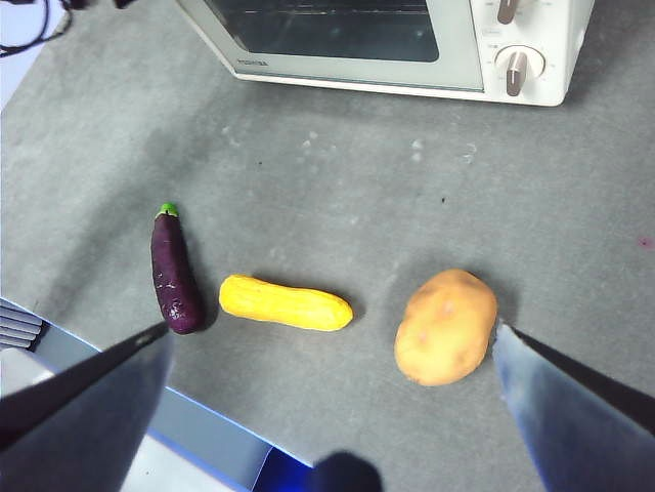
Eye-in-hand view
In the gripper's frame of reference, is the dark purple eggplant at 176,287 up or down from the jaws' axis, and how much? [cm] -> Down: 13.3 centimeters
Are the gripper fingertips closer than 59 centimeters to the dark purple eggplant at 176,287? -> Yes
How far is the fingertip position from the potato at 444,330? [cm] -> About 21.5 centimeters
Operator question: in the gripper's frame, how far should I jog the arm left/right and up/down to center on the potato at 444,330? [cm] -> Right: 7.9 centimeters / down: 10.5 centimeters
